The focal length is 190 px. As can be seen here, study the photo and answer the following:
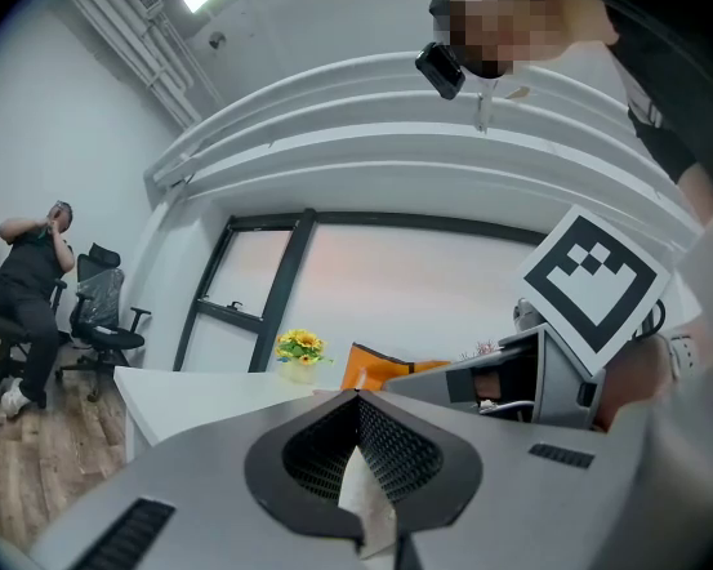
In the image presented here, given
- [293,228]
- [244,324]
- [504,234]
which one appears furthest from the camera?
[293,228]

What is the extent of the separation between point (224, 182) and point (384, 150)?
59.01 inches

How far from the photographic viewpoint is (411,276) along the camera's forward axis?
1.104 metres

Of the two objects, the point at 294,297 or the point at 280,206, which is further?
the point at 280,206

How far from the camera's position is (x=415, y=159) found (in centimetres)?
99.2

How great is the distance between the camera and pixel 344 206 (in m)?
1.295

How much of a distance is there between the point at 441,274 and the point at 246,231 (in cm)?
163.1

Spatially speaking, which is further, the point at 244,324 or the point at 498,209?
the point at 244,324

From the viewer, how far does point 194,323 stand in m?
1.454

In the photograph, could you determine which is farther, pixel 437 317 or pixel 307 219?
pixel 307 219

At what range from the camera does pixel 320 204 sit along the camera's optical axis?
1.328 meters

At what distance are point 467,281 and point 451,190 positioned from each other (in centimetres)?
50.7

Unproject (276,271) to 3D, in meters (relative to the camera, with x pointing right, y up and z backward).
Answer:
(-0.583, 0.102, -1.361)

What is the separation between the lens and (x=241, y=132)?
40.86 inches

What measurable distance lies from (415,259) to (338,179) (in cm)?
66.6

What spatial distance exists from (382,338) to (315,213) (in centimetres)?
101.6

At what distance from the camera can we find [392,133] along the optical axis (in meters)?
0.922

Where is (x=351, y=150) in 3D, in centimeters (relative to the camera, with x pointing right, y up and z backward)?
(-3.1, 83.8, -107.7)

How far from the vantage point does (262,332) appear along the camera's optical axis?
1.147 m

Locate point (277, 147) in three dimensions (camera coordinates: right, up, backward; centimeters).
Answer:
(-55.5, 98.3, -117.4)

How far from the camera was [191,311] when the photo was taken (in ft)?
4.696

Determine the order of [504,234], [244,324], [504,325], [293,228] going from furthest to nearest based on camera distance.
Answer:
[293,228] → [244,324] → [504,234] → [504,325]

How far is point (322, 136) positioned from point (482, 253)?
1221 mm
